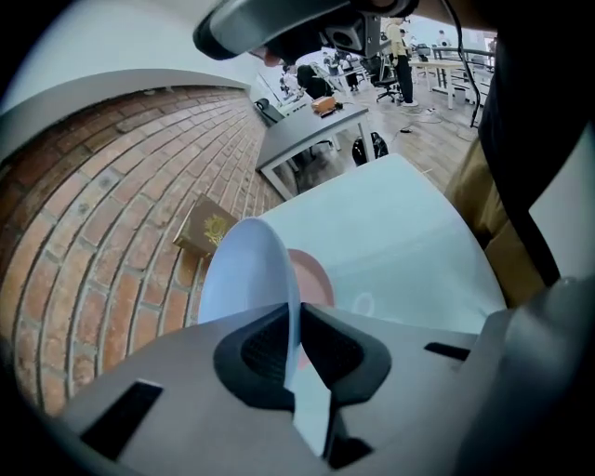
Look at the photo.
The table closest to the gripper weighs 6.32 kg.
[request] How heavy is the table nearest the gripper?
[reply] The table nearest the gripper weighs 6.32 kg.
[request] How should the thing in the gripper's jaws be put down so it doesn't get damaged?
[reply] Lower it gently and flat
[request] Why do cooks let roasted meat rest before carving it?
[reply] Resting helps the meat hold on to its juices when it is cut.
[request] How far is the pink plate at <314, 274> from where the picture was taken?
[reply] 28.8 centimeters
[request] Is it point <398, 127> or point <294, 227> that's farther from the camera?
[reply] Point <398, 127>
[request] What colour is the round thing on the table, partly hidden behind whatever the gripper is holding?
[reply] It is pink.
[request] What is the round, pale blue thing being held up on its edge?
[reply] A plate
